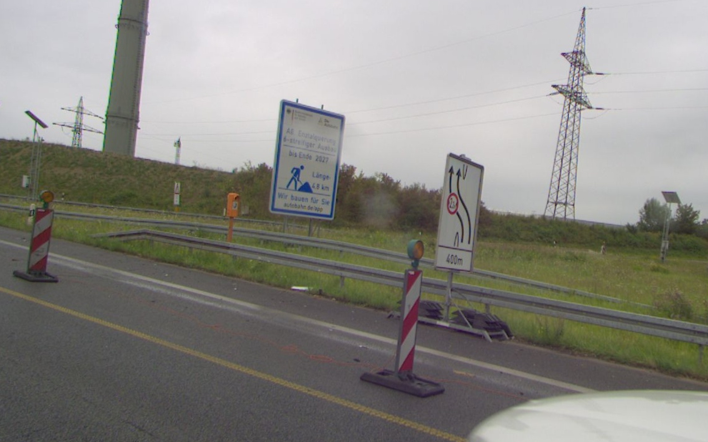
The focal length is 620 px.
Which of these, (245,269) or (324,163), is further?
(324,163)

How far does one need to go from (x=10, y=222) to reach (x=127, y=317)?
67.0 ft

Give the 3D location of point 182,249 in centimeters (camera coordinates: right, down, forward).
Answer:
(-507, 83, 1937)

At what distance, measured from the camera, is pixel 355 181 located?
67608 millimetres

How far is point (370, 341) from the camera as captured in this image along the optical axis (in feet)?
28.6

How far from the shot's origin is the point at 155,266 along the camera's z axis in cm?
1667

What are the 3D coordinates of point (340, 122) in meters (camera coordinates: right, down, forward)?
(-0.47, -3.87, 25.69)

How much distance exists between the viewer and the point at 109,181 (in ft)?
215

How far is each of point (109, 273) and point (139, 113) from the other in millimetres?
76045

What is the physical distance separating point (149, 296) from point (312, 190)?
47.6 feet

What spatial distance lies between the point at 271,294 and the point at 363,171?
55.2 metres

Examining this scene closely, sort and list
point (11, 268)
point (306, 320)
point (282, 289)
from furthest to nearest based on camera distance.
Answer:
1. point (282, 289)
2. point (11, 268)
3. point (306, 320)

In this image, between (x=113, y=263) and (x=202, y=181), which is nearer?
(x=113, y=263)

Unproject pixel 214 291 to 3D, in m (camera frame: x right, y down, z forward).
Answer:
(-2.71, 1.34, 12.62)

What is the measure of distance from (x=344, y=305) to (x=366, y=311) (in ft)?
2.28

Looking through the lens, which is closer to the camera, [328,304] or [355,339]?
[355,339]

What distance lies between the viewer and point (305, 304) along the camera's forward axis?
12317 mm

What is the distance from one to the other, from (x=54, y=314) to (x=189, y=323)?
1.57 metres

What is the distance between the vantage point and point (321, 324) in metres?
9.91

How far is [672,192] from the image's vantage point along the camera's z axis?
50098mm

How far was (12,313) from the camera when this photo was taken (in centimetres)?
812

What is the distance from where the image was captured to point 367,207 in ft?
212

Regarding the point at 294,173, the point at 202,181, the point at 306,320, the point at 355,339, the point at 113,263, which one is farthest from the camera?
the point at 202,181
